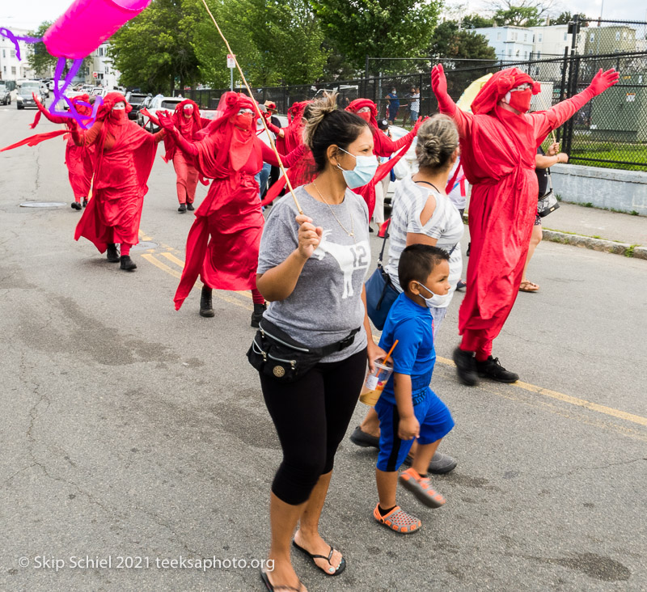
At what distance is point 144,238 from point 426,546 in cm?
797

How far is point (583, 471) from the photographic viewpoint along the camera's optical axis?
3.78 meters

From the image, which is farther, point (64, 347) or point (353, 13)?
point (353, 13)

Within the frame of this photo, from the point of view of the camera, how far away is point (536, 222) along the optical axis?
24.5ft

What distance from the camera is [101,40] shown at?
2.89 meters

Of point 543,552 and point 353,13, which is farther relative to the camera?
point 353,13

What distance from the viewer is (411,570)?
2.94m

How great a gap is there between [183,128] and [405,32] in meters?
21.3

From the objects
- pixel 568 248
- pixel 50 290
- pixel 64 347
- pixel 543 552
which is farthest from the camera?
pixel 568 248

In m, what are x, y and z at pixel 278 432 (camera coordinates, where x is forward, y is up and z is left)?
(2.65, -0.51, 0.17)

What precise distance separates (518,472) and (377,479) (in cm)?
98

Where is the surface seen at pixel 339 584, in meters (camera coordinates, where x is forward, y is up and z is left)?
(2.84, -1.15, -0.06)

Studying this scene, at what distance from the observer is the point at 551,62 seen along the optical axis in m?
12.6

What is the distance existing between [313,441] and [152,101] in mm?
29481

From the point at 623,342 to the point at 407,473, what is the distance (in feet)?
11.6

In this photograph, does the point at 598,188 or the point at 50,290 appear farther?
the point at 598,188

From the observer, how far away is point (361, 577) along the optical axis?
2895mm

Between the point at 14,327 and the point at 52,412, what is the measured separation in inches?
80.5

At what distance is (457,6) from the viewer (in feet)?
195

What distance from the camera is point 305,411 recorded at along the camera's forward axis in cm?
256

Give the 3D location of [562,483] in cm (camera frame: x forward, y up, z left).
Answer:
(364, -96, -122)

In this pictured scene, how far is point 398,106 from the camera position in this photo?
1844cm

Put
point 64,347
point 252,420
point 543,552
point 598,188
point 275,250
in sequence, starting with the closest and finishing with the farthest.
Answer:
1. point 275,250
2. point 543,552
3. point 252,420
4. point 64,347
5. point 598,188
